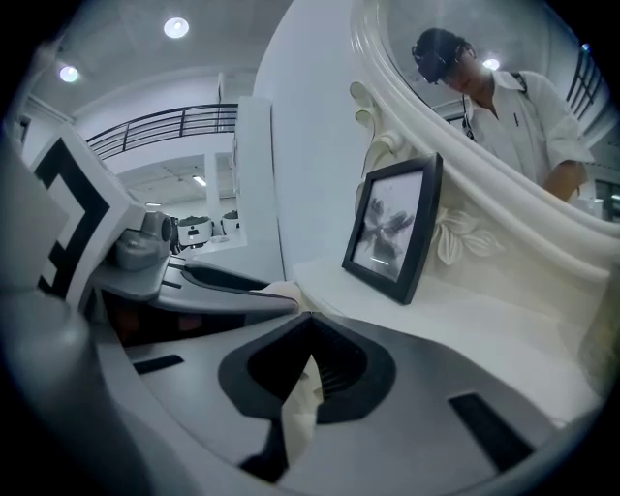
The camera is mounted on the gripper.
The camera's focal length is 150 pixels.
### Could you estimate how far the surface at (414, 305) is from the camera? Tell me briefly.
In camera coordinates, the surface at (414, 305) has a depth of 12.1 cm.

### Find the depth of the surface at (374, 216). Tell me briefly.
Along the camera's viewing axis, the surface at (374, 216) is 18.8 cm out.

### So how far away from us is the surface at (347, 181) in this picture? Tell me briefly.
From where the picture was taken, the surface at (347, 181) is about 34.2 cm away.

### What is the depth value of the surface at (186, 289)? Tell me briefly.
In this image, the depth of the surface at (186, 289) is roughly 6.3 cm.

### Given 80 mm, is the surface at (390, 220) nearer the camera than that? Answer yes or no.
No.

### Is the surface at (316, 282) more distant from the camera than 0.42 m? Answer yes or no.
No.

